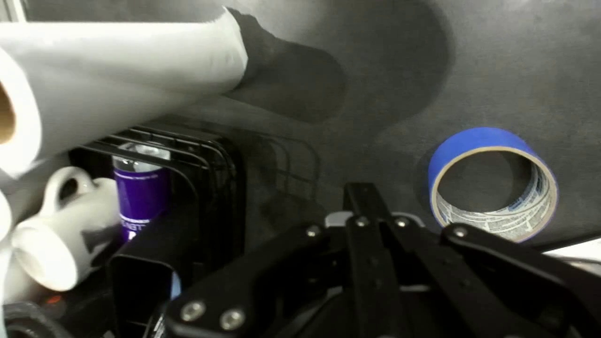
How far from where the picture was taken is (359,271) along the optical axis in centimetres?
9.2

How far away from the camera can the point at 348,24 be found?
288mm

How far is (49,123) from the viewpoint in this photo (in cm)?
15.4

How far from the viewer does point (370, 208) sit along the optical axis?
140 mm

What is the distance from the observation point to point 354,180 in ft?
1.110

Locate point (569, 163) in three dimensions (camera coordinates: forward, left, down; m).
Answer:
(0.279, -0.217, -0.005)

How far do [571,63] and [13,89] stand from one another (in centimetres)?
34.1

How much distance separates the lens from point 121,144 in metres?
0.310

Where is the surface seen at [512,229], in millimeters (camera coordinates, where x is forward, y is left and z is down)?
(292, -179, 51)

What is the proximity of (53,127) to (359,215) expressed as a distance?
142mm

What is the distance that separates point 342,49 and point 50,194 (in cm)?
28.9

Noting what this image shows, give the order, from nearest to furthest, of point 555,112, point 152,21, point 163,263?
point 163,263 → point 555,112 → point 152,21

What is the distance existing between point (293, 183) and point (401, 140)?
11.8 cm

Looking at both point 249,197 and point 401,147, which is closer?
point 401,147

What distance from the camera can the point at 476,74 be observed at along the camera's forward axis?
0.900 feet

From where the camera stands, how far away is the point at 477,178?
0.304m
